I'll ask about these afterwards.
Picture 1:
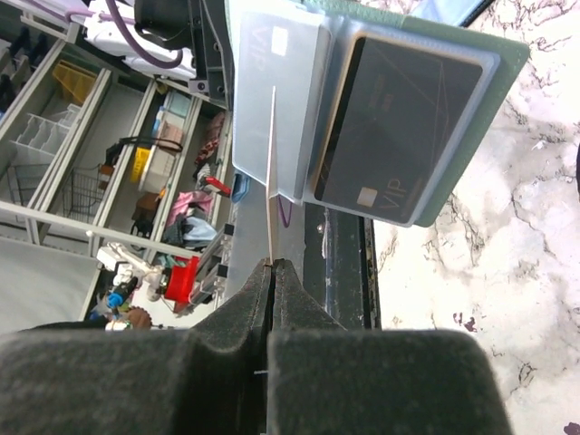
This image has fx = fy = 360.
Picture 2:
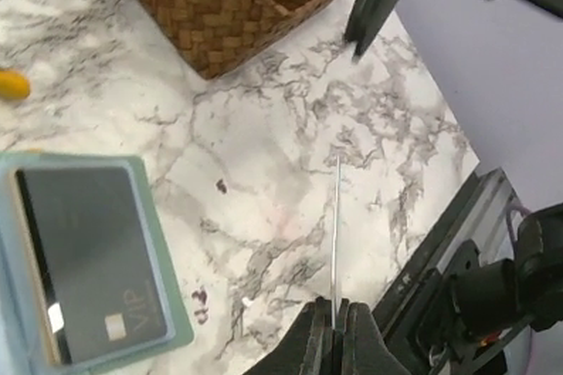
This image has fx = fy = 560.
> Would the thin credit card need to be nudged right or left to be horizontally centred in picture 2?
right
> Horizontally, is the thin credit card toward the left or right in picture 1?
right
